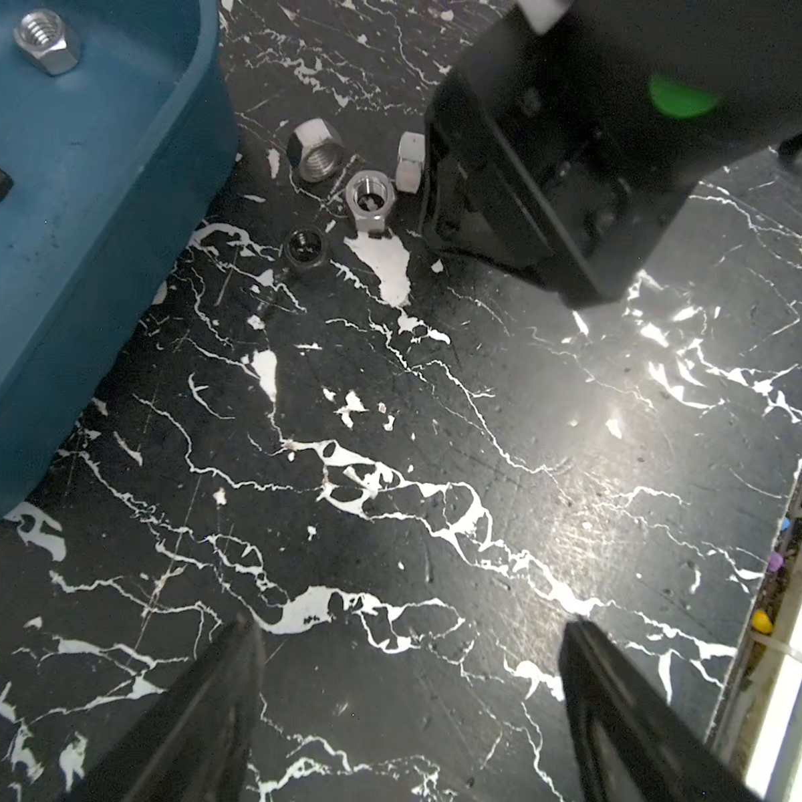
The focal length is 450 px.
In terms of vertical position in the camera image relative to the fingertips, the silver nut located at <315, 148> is further up.
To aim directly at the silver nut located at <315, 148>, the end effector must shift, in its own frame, up.
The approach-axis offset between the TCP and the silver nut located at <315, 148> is 0.165 meters.
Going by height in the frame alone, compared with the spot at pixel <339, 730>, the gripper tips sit higher.
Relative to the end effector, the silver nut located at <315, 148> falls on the left.
